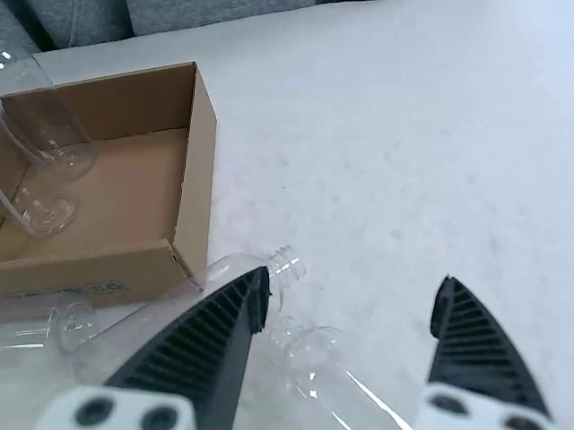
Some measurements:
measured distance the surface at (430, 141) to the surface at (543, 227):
9cm
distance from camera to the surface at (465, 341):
10cm
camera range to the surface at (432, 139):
29cm
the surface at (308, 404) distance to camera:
20cm
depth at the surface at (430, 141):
29cm
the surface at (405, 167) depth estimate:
28cm
